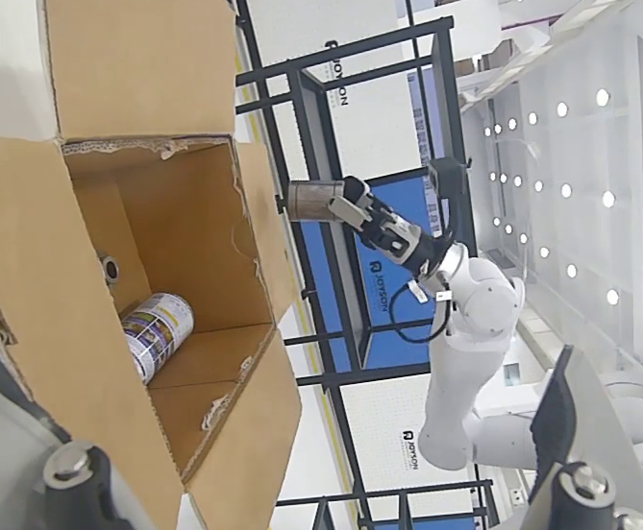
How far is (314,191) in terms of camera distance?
62.4cm

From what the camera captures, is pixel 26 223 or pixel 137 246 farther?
pixel 137 246

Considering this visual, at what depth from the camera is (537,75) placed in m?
6.148

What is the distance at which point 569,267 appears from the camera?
5.976 metres

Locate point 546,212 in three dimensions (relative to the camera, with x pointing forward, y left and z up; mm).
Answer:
(6219, -3032, 711)

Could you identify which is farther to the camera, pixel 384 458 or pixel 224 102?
pixel 384 458

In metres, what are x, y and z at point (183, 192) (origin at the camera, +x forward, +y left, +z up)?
(0.553, 0.160, 0.083)

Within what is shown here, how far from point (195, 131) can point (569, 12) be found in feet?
18.255

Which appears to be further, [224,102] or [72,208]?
[224,102]

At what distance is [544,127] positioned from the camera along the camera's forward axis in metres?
6.175

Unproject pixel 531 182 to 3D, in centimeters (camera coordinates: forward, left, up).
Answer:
(631.9, -284.3, 111.4)

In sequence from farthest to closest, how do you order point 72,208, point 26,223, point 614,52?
point 614,52 > point 72,208 > point 26,223

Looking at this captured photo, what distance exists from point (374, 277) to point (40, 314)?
3323mm

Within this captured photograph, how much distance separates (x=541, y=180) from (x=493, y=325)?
6369mm

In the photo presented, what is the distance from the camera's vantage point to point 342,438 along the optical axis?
371.6 centimetres

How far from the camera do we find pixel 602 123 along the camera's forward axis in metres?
5.286

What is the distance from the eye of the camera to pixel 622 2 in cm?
464.7

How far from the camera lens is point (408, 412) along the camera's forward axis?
3.533 metres

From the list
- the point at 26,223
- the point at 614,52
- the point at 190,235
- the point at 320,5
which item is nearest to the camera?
the point at 26,223

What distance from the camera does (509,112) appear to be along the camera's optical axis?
249.83 inches

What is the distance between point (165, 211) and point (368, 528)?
150.13 inches

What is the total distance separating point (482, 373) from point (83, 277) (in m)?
0.554

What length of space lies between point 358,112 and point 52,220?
321.5 centimetres
